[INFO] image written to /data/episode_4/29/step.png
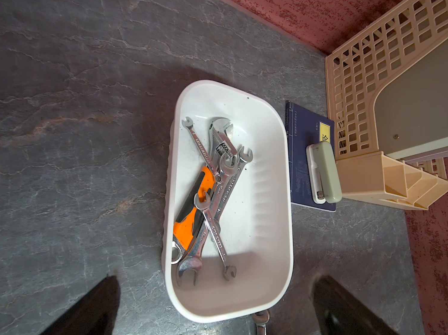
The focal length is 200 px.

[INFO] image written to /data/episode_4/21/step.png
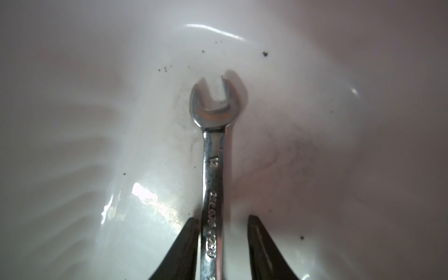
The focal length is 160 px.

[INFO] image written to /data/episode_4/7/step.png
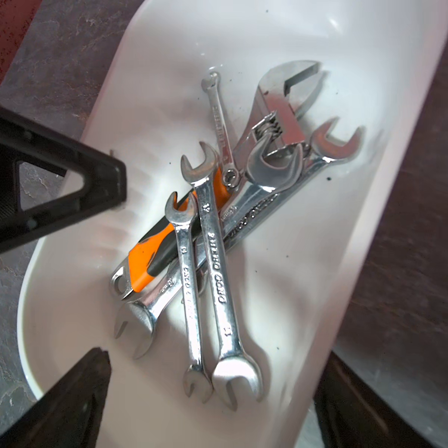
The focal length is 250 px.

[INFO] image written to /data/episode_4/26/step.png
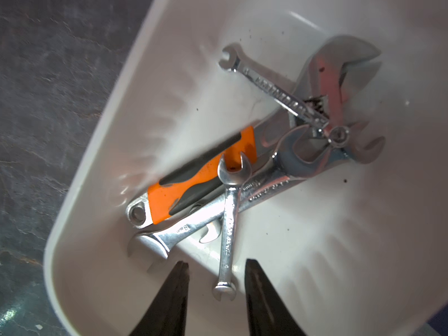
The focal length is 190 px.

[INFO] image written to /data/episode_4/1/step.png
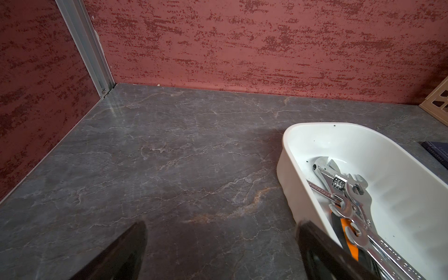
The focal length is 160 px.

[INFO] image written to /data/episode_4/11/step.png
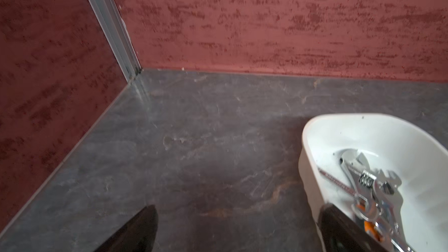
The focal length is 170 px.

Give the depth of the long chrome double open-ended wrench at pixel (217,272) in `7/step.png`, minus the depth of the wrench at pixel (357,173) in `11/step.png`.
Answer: -3.3 inches
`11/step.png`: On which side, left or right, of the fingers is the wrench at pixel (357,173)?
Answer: right
